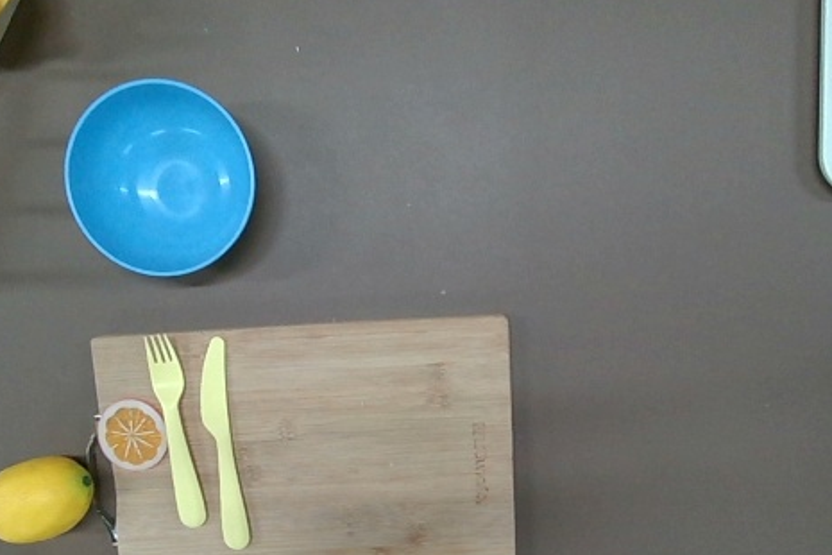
### Which of these is tinier in real life, the cutting board at column 371, row 425 or the orange at column 131, row 428?
(1) the orange (2) the cutting board
(1) the orange

### Which way, left or right, should the orange at column 131, row 428 be dragged across the image to reach the cutting board at column 371, row 425?
(1) left (2) right
(2) right

